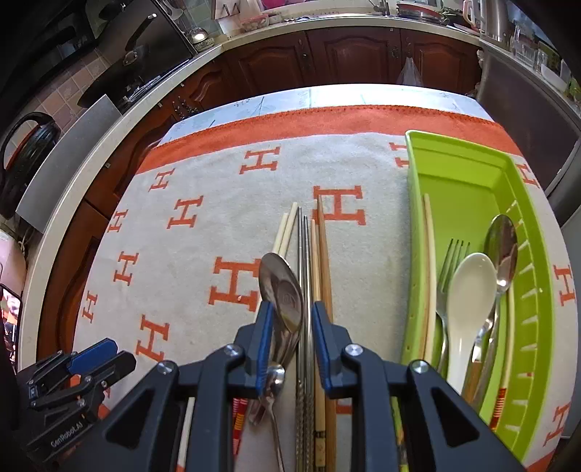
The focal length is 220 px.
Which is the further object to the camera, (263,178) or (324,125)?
(324,125)

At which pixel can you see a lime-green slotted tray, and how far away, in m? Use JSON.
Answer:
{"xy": [468, 181], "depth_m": 0.163}

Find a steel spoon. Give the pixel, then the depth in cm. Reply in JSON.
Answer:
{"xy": [281, 290], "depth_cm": 13.1}

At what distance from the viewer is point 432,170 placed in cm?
17.3

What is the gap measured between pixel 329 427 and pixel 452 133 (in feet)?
1.106

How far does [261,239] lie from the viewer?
0.194 meters

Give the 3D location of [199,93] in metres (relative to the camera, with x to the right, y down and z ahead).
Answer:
(-0.318, -0.542, 0.579)

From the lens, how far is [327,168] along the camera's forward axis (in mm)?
215

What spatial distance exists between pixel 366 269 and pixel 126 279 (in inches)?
10.65

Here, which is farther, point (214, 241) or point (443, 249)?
point (214, 241)

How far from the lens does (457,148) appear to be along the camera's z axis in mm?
143

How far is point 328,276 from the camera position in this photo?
0.529 feet

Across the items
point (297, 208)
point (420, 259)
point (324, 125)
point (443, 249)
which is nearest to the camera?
point (420, 259)

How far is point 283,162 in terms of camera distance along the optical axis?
23.4cm

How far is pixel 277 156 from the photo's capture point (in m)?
0.242

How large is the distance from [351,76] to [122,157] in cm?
86.8

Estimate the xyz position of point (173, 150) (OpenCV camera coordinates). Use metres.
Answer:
(-0.213, -0.181, 0.333)

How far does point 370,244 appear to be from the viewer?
16.7 centimetres

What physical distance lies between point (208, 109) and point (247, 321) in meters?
0.785
